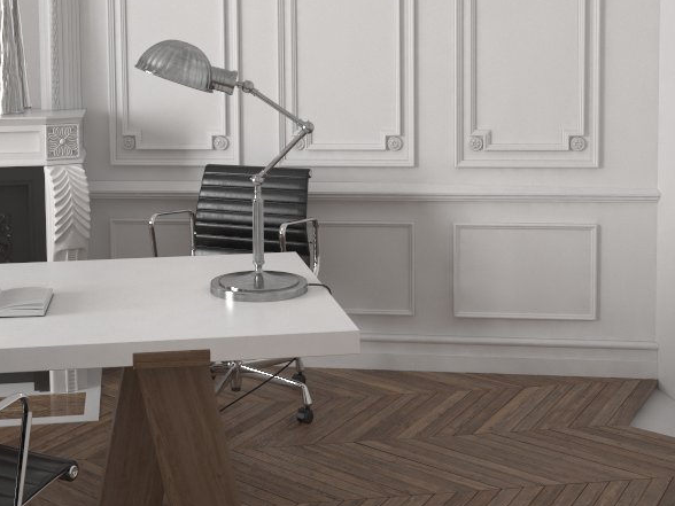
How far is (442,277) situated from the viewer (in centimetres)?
448

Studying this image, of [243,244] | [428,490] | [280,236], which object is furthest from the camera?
[243,244]

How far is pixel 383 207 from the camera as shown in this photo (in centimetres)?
443

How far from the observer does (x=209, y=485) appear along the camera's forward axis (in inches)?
101

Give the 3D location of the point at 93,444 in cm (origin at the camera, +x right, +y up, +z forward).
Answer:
(-88, -68, 371)

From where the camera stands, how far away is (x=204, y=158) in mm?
4439

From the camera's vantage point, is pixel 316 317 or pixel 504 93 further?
pixel 504 93

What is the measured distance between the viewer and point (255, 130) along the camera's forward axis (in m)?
4.39

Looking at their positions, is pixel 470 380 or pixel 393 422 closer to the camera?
pixel 393 422

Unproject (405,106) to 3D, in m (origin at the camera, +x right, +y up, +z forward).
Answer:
(0.29, 0.63, 4.33)

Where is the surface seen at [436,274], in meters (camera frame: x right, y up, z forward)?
(0.42, -0.09, 4.48)

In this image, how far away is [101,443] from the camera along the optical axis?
3.73 metres

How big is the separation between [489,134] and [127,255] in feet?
5.50

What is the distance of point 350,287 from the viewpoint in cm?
451

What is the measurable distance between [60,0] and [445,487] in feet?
8.31

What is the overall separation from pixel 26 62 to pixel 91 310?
205 cm

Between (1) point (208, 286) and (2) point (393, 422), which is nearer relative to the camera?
(1) point (208, 286)

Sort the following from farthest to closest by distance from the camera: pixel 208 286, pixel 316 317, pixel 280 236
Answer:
pixel 280 236 > pixel 208 286 > pixel 316 317

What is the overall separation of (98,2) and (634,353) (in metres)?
2.75

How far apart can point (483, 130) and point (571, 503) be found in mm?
1614

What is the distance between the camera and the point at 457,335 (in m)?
4.53

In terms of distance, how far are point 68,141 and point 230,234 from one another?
0.76 meters

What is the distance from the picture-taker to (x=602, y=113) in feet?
14.1
